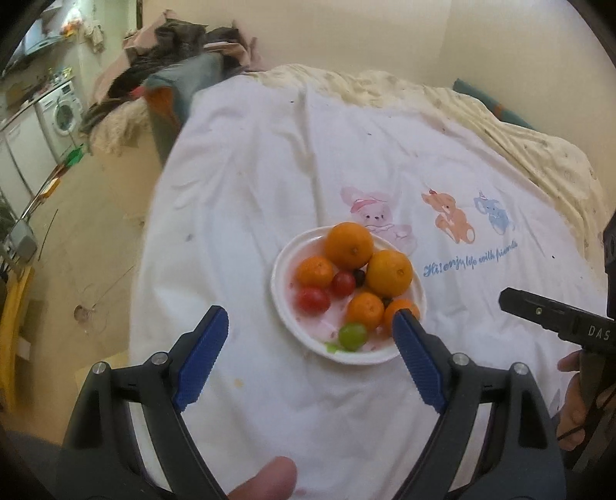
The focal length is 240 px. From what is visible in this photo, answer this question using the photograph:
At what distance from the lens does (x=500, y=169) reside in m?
0.58

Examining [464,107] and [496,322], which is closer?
[496,322]

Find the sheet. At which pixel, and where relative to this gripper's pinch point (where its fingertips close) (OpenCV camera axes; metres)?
[270,173], offset (-0.069, -0.164, 0.270)

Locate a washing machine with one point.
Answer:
[64,112]

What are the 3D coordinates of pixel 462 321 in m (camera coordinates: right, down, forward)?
(0.215, 0.104, 0.272)

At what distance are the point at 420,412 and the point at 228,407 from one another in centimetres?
20.7

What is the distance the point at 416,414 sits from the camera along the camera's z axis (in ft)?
0.65

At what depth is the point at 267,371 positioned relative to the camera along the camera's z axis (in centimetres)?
21.2

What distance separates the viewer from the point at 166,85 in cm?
28.1

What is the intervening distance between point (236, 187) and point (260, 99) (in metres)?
0.39

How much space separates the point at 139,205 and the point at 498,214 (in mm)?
1148

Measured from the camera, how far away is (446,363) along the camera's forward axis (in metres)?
0.07

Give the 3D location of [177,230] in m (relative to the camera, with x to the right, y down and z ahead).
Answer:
(-0.176, -0.023, 0.282)

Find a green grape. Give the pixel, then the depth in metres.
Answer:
(351, 335), 0.233 metres

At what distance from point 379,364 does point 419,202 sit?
1.010 feet

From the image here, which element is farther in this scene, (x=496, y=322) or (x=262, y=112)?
(x=262, y=112)

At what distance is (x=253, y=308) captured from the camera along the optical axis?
9.86 inches

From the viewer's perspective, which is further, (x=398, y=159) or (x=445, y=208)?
(x=398, y=159)

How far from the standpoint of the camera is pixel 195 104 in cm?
37.8

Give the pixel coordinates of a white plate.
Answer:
[281,265]

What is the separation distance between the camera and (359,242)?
11.42 inches

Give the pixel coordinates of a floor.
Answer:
(89,239)
